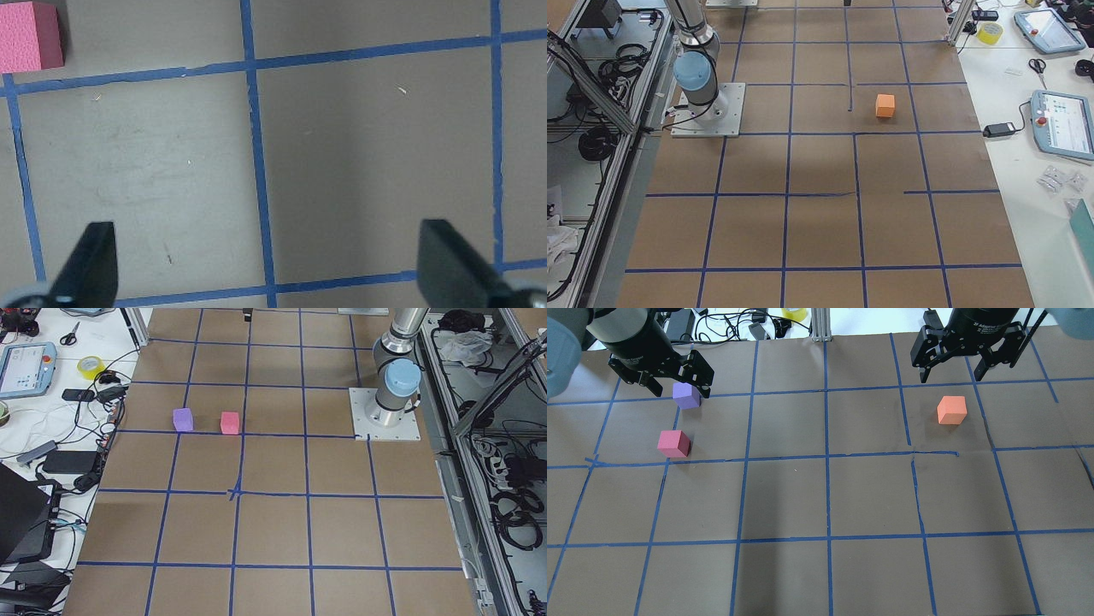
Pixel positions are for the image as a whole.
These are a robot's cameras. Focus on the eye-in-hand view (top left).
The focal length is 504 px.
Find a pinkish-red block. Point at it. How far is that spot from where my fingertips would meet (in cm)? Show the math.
Where the fingertips would meet: at (267, 229), depth ≈ 15.9 cm
Pinkish-red block: at (13, 37), depth ≈ 43.2 cm
Ahead = object depth − fingertip depth = 43.2 − 15.9 = 27.3 cm
Right of the fingertips ≈ -19.8 cm
Down from the fingertips ≈ -9.9 cm
Distance = √(ahead² + right² + down²) = √(27.3² + (-19.8)² + (-9.9)²) = 35.1 cm
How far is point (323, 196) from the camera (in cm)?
51.6
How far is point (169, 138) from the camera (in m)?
0.51
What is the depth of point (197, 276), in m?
0.53
